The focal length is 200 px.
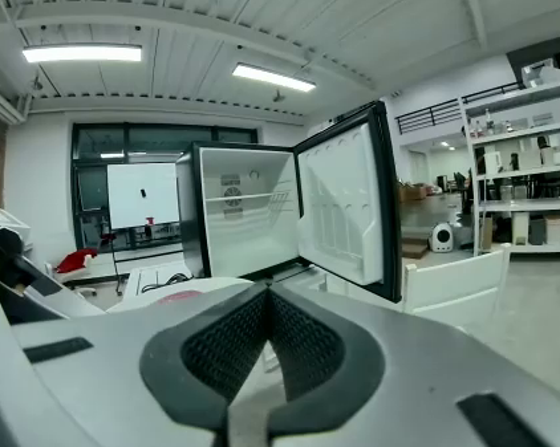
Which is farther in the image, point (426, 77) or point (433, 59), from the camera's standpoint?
point (426, 77)

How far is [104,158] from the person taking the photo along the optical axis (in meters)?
2.607

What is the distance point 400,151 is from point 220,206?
13.671 feet

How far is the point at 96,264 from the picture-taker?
2.543 m

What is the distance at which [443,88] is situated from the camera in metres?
2.538

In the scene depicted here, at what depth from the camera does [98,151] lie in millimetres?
2533

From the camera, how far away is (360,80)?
2637 mm

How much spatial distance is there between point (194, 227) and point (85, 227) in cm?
370.6

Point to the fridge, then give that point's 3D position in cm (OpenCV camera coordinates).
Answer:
(234, 206), at (-19.8, -7.2, 85.5)

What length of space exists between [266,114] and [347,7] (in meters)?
2.683

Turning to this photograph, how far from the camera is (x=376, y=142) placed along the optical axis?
0.414 m

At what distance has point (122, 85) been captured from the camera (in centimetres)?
200.3

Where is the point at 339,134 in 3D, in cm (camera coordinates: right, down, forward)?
(17.3, -25.1, 53.0)

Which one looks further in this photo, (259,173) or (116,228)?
(116,228)

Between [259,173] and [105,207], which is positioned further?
[105,207]

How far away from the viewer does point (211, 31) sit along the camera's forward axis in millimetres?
1304

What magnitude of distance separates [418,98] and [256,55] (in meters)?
3.137

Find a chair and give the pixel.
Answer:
(457, 285)

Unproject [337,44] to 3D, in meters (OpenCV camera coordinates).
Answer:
(0.770, -2.205, 1.880)
